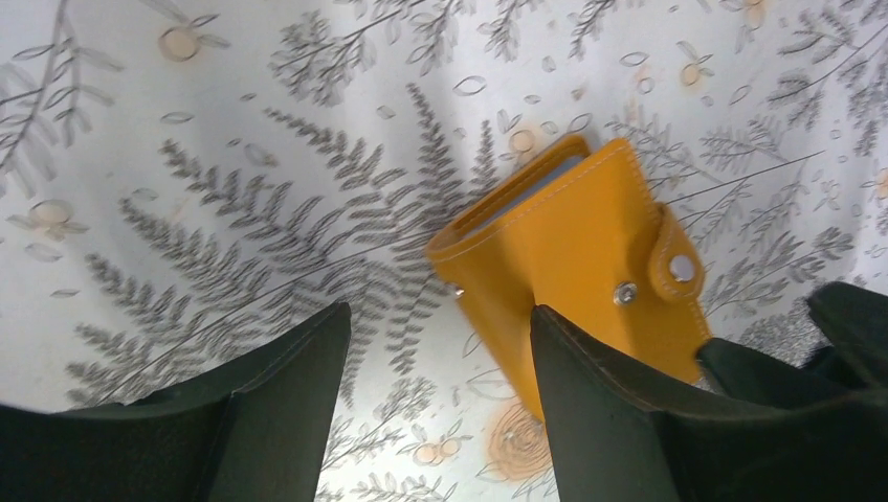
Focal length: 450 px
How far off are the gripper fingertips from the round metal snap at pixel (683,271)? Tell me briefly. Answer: Distance is 9.2 centimeters.
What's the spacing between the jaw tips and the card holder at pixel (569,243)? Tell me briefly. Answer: I'd put it at 4.9 centimeters.
